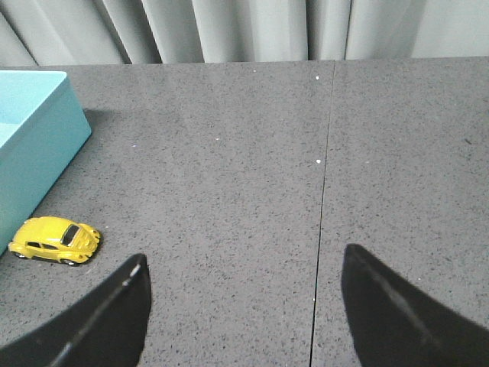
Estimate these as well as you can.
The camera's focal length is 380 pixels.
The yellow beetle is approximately five centimetres in width.
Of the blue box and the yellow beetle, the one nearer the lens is the yellow beetle.
